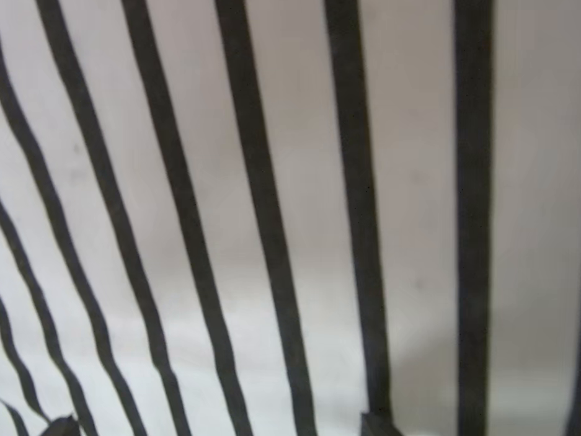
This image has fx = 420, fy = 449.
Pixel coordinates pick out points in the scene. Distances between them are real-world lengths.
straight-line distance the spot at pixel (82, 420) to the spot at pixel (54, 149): 9 cm.
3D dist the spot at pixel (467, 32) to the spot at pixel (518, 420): 8 cm.
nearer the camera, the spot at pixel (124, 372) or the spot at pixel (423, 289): The spot at pixel (423, 289).
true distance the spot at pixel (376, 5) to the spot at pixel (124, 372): 11 cm.
